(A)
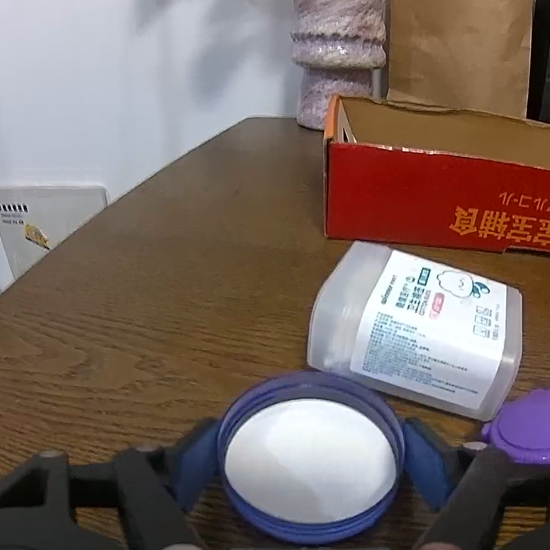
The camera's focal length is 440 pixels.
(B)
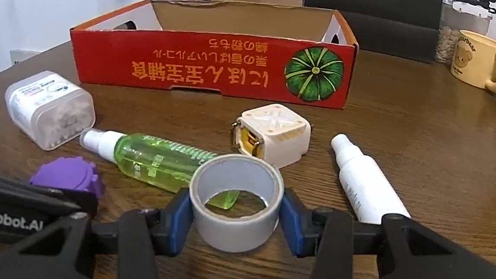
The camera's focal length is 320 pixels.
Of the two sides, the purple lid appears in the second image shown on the left.
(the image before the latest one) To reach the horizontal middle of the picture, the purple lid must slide left.
